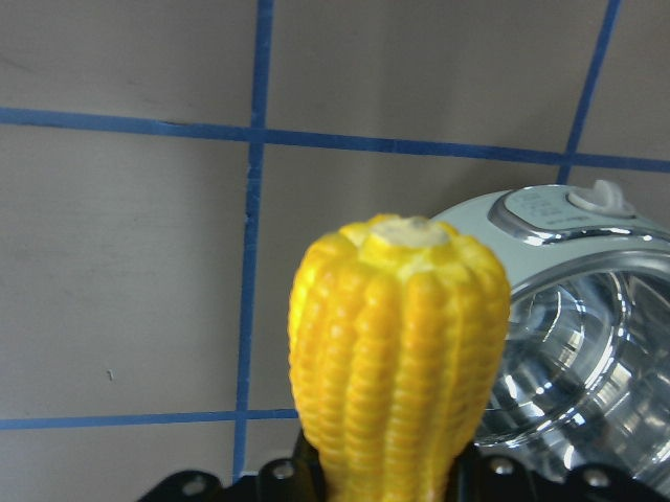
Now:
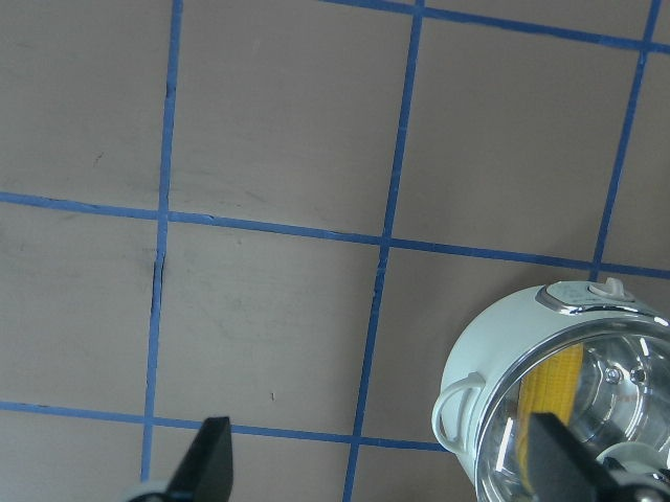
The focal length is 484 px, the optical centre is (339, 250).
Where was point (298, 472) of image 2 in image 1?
[167, 462]
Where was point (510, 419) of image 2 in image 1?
hidden
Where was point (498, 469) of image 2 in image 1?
hidden
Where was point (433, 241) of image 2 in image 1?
[334, 131]
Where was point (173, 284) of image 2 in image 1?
out of view
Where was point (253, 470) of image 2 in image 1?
[101, 468]
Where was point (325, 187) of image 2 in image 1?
[139, 42]
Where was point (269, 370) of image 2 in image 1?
[97, 341]
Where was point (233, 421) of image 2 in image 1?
[58, 414]
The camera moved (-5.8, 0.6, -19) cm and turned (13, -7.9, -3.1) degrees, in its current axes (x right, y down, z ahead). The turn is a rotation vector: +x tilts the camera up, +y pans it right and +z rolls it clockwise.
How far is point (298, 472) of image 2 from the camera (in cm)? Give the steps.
Match in image 1: (167, 462)
Lens distortion: small
Without the rotation = (167, 462) rotated by (-13, 7.9, 3.1) degrees = (206, 587)
Disparity in y = 587 − 472 = 115 px
Pixels from centre = 587 − 250 = 337 px
Depth = (focal length × move down − pixels from centre × move ahead) / disparity = (484 × 0.6 − 337 × (-19)) / 115 = (290.4 − (-6403)) / 115 = 6693.4 / 115 = 58.2 cm
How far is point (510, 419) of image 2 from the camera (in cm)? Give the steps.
Match in image 1: hidden, so can't triangulate
Depth by eye ≈ 49.6 cm
